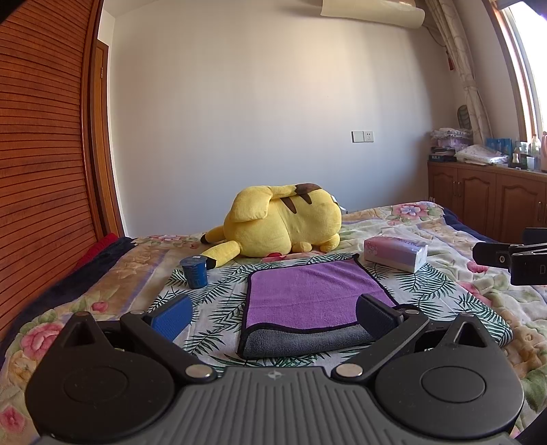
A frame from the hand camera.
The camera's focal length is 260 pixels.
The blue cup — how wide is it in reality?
2.3 in.
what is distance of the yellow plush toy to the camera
31.5 in.
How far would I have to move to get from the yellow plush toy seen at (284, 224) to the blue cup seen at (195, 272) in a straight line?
13.1 in.
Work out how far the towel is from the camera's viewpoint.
19.2 in.
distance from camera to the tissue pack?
22.4 in.
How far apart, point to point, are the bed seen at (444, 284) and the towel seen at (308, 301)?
12.4 in.
